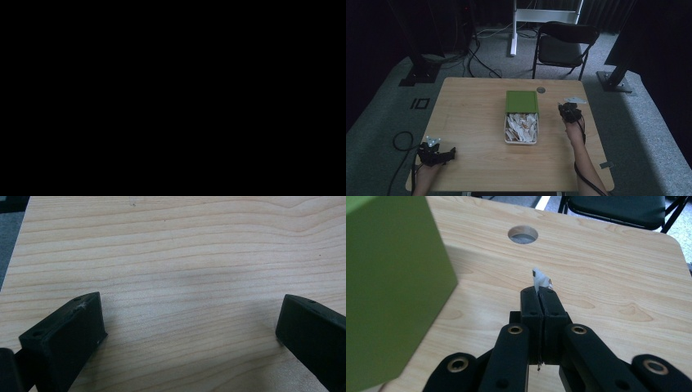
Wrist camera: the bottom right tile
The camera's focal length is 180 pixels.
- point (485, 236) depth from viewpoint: 290 mm
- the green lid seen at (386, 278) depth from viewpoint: 127 mm
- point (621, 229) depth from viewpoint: 310 mm
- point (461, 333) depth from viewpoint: 193 mm
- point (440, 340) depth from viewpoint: 188 mm
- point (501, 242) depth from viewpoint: 283 mm
